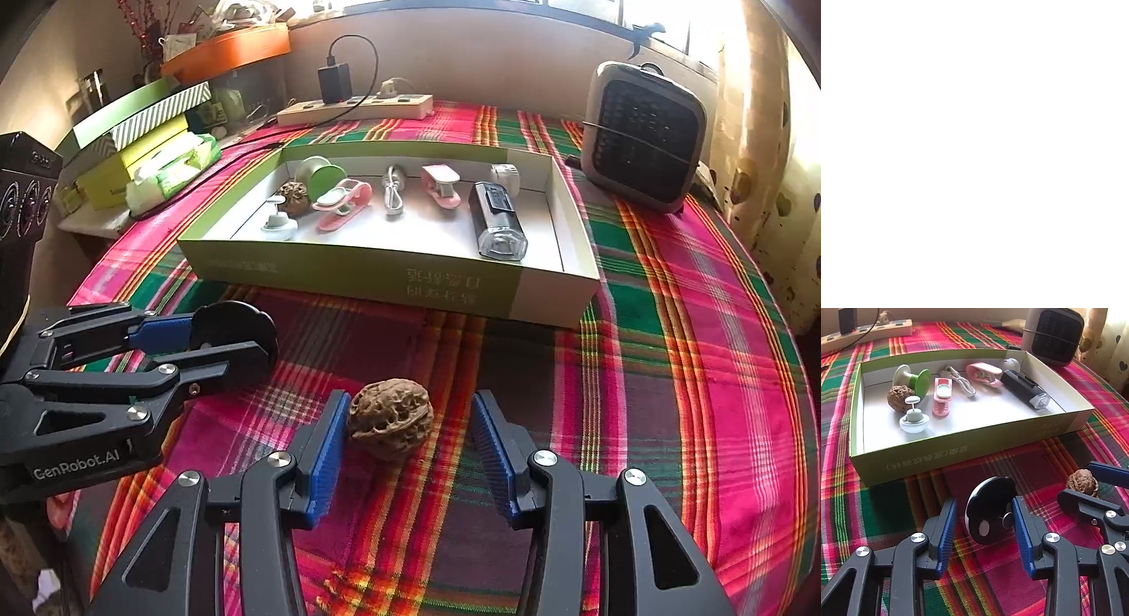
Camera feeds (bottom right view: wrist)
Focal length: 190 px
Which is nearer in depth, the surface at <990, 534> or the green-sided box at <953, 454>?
the surface at <990, 534>
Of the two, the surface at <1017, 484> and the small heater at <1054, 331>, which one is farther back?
the small heater at <1054, 331>
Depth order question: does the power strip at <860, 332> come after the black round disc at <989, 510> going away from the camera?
yes
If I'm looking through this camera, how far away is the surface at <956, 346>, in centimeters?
30.7 centimeters
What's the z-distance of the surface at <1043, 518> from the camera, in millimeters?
135 millimeters
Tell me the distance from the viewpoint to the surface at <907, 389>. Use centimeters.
16.2 centimeters
